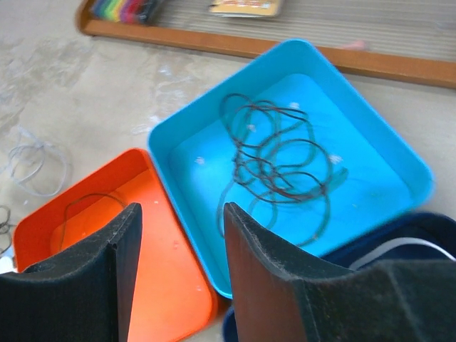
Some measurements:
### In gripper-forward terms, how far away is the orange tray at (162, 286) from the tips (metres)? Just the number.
0.029

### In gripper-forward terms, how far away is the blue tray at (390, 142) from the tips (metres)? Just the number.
0.094

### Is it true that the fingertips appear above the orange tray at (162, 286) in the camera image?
yes

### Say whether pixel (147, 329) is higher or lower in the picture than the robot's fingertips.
lower

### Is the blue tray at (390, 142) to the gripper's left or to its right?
right

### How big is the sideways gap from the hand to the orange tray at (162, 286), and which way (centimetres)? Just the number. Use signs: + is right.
-2.2

